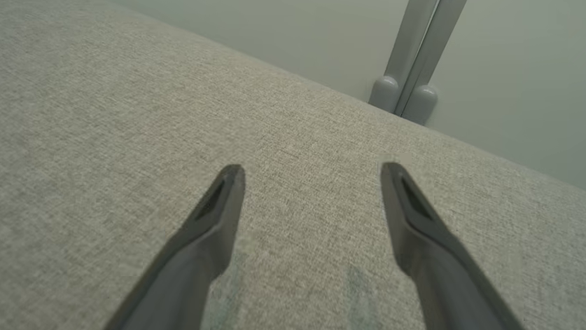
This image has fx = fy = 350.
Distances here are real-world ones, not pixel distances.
How long would a straight line from the spot at (x=339, y=175) to the spot at (x=379, y=142) be?
Answer: 4.4 cm
Depth ordering question: the spot at (x=379, y=142) in front of the spot at (x=328, y=224) relative to the camera?
Answer: no
Compare the depth of the spot at (x=552, y=120) and the spot at (x=59, y=312). Which is farther?
Answer: the spot at (x=552, y=120)
How far off is the spot at (x=507, y=73) from the spot at (x=552, y=120)?
Answer: 9.1 cm
